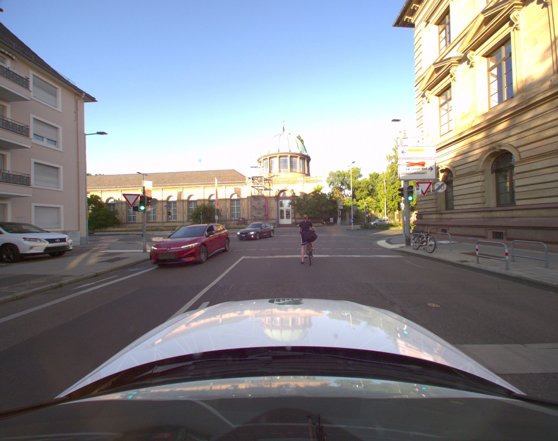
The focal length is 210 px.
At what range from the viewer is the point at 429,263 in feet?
24.2

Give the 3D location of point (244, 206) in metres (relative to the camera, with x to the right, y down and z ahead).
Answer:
(-8.50, -2.78, 46.08)

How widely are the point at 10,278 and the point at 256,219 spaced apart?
128ft

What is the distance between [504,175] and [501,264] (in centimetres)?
698

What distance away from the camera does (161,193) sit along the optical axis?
47.3 metres

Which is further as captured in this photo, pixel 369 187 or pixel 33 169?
pixel 369 187

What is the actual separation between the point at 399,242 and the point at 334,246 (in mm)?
4174

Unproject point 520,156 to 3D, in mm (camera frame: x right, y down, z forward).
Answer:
(9673, -2534, 8486)

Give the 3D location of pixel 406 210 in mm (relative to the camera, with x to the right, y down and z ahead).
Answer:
(27176, -1796, 45765)

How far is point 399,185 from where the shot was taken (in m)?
43.5

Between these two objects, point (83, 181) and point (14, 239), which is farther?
point (83, 181)

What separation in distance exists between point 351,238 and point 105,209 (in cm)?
4985

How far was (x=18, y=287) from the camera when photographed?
544 centimetres

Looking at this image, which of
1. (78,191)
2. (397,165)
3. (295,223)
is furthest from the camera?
(295,223)

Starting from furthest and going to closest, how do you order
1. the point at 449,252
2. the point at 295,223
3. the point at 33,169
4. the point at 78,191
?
the point at 295,223 → the point at 78,191 → the point at 33,169 → the point at 449,252

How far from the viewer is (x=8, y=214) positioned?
37.7ft

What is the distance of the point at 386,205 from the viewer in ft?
149

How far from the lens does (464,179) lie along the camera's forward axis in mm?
11167

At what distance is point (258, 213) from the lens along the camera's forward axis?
148 feet

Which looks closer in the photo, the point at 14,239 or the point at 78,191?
the point at 14,239

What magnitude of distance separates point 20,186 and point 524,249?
23.7 meters

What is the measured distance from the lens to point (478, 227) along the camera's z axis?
10.3 meters

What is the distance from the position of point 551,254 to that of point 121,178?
228 feet
